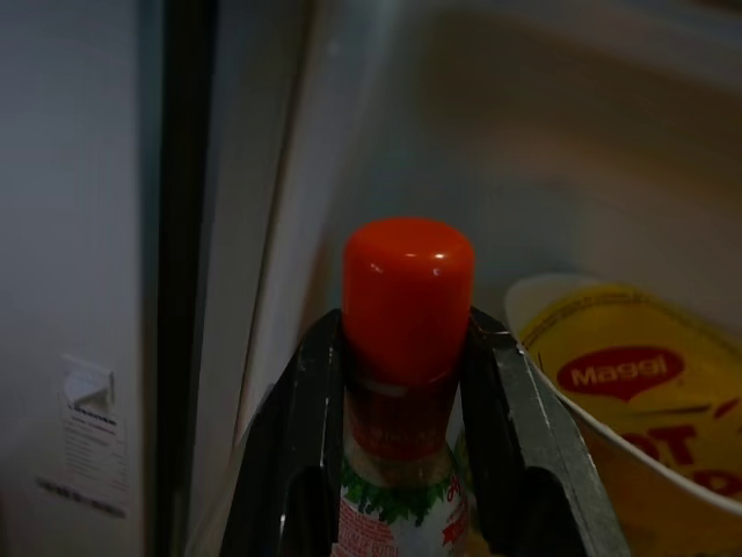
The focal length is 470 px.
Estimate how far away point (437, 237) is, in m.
0.085
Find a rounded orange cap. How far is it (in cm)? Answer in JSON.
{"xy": [408, 267], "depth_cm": 7.7}
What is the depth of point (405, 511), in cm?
9.6
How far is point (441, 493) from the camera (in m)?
0.098
